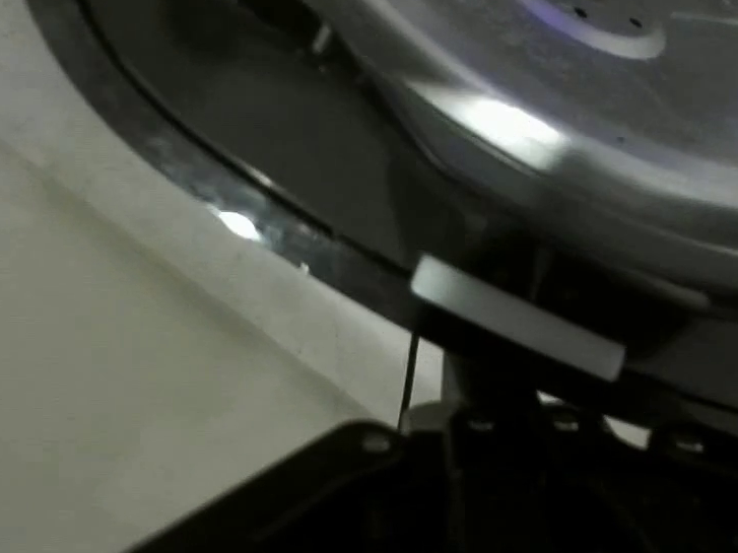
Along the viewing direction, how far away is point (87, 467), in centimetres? Close to 51.4cm.
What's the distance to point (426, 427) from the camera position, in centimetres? That's 13.5cm.
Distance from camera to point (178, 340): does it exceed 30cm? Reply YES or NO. YES
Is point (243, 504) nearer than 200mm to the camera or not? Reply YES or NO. YES
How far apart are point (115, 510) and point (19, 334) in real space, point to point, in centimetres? The distance is about 14.5cm.
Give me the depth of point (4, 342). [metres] About 0.518m from the camera.
